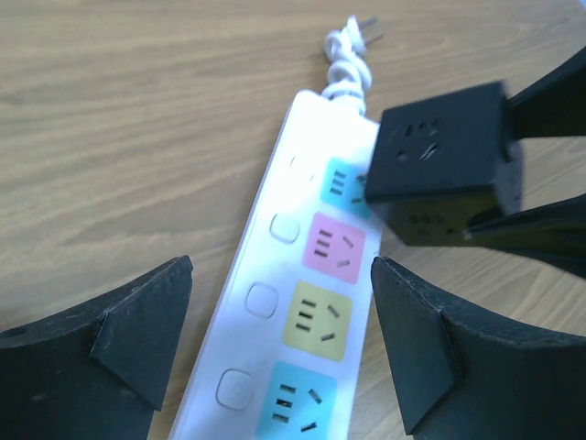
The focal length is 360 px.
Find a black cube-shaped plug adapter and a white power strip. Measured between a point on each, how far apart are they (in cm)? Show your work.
Black cube-shaped plug adapter: at (446, 170), depth ≈ 15.1 cm
White power strip: at (276, 375), depth ≈ 16.7 cm
Difference across the image ≈ 11.9 cm
Depth difference = 16.7 − 15.1 = 1.6 cm
Total distance = √(difference across the image² + depth difference²) = √(11.9² + 1.6²) = 12.0 cm
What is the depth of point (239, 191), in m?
0.23
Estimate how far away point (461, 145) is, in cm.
15.3
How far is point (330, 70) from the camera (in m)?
0.27
